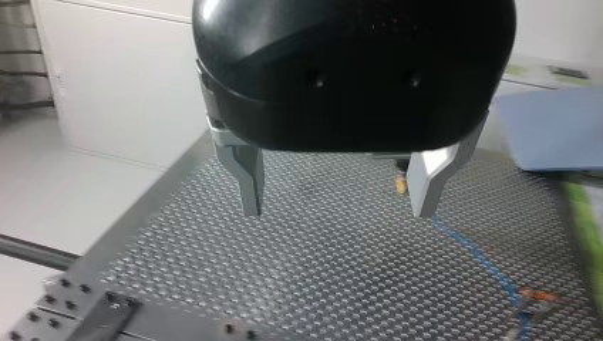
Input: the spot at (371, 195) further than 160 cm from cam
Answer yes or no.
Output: no
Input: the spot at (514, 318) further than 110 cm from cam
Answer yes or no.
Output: no
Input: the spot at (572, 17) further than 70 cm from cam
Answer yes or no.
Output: yes
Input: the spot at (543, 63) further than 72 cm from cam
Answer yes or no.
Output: yes
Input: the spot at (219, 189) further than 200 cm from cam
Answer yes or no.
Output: no
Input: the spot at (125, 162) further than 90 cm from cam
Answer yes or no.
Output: yes
